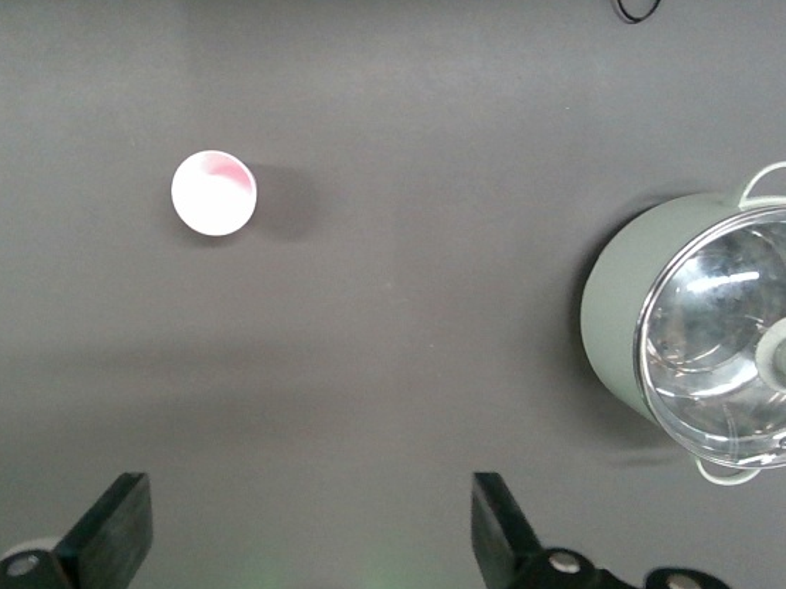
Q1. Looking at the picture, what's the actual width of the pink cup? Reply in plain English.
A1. For the pink cup, the width is 7.9 cm.

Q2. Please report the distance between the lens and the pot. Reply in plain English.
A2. The pot has a depth from the camera of 52.3 cm.

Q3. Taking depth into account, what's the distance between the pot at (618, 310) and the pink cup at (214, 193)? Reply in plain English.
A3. The direct distance between the pot and the pink cup works out to 41.0 cm.

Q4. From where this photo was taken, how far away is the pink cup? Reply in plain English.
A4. Relative to the camera, the pink cup sits at a depth of 54.8 cm.

